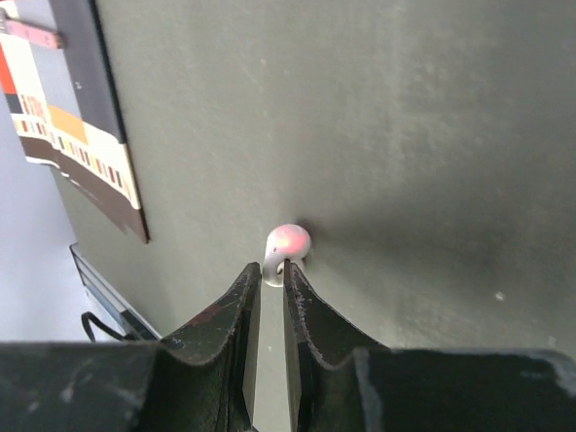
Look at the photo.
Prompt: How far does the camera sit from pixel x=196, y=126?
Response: 19.0 cm

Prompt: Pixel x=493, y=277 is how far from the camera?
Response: 10.4 cm

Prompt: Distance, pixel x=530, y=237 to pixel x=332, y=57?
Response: 7.5 cm

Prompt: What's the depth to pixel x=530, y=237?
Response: 9.3 cm

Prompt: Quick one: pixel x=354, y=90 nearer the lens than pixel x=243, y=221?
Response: yes

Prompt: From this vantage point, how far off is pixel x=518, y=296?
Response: 10.1 cm

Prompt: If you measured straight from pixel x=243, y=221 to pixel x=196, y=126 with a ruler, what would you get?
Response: 5.3 cm

